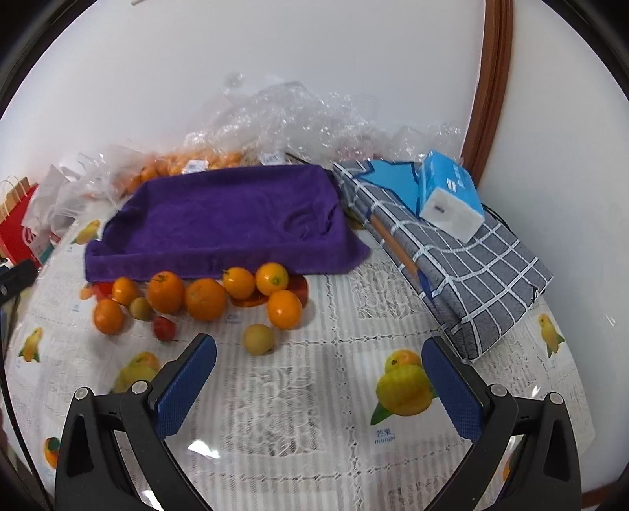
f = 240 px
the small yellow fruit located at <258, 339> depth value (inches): 7.6
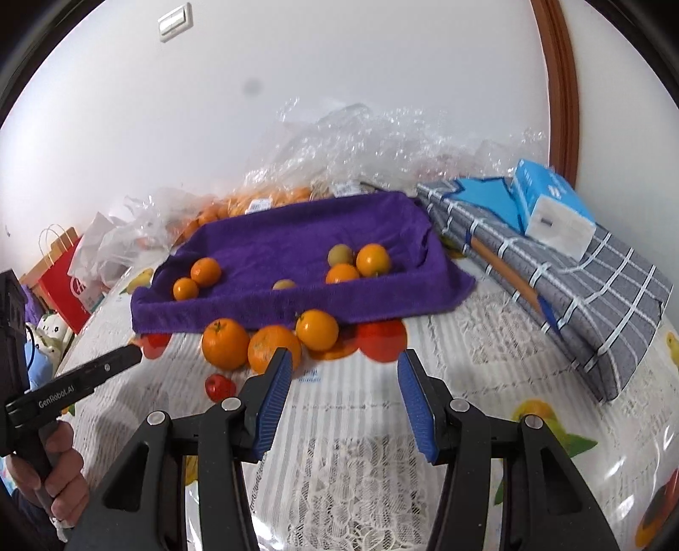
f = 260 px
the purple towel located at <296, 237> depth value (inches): 14.1
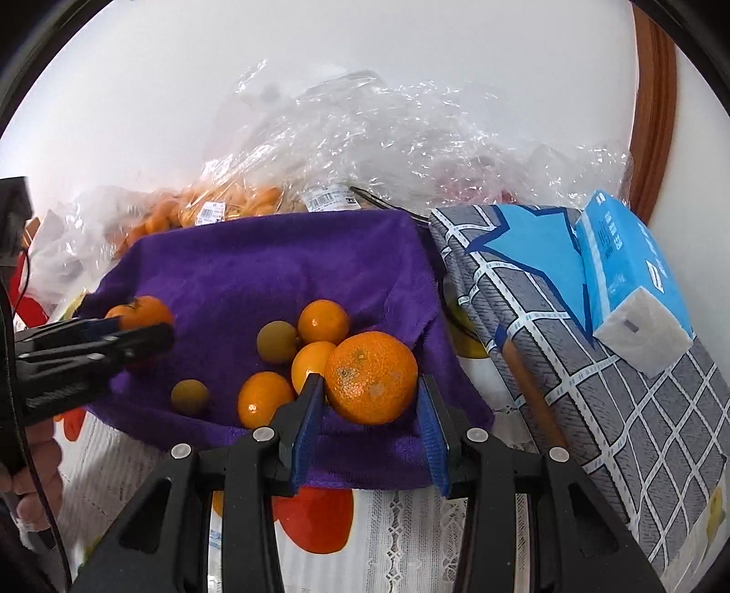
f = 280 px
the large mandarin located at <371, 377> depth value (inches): 4.2
